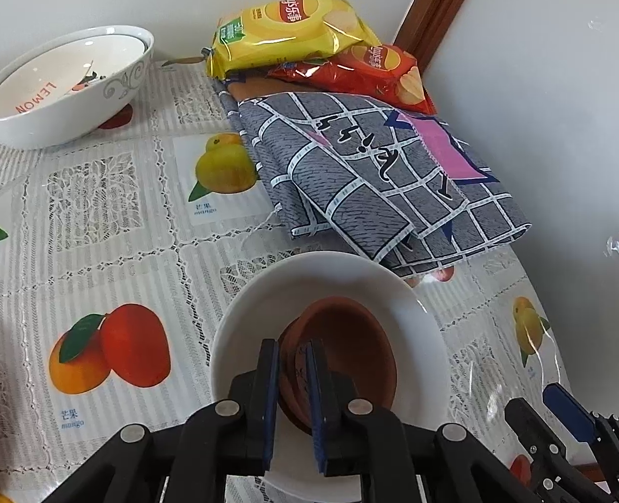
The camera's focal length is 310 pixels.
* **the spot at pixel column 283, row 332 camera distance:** 14.9 cm
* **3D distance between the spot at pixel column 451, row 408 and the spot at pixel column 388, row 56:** 39.2 cm
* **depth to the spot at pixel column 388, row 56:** 32.7 cm
